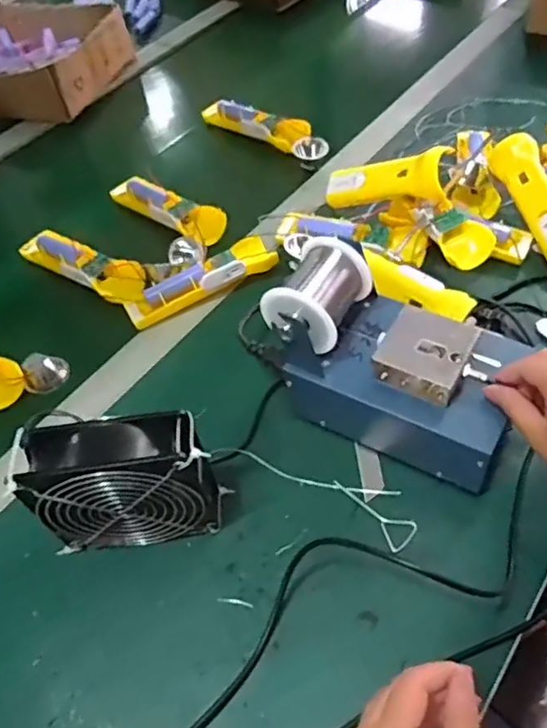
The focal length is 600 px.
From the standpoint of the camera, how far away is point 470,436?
1.419 feet

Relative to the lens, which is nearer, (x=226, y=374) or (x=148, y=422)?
(x=148, y=422)

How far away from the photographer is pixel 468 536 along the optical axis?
0.460 meters

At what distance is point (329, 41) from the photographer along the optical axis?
1.288 metres

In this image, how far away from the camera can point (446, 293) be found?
0.553 meters

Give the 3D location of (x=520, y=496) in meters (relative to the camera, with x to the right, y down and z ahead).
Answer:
(0.197, 0.106, 0.459)

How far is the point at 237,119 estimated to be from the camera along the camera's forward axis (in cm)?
82.4

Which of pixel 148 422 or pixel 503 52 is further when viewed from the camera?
pixel 503 52

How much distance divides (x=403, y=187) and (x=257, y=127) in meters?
0.266

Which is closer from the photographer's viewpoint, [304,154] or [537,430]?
[537,430]

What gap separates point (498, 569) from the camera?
0.440m

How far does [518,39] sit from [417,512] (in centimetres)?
75.3

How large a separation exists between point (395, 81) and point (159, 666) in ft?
4.178

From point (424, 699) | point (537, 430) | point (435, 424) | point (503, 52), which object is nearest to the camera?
point (424, 699)

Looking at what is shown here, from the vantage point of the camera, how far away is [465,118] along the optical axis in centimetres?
79.0

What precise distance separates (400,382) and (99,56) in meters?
0.716

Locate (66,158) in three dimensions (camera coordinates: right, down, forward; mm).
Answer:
(-297, -298, 917)

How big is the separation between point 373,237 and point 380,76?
84.2 cm

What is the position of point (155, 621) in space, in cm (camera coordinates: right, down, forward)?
(-8.9, 19.6, 45.7)

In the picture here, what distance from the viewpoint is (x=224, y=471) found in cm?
50.9

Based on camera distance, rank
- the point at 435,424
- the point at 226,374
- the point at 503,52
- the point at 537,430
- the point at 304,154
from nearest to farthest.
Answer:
the point at 537,430, the point at 435,424, the point at 226,374, the point at 304,154, the point at 503,52

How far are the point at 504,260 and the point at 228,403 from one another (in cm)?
32.6

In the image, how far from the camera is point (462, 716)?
310mm
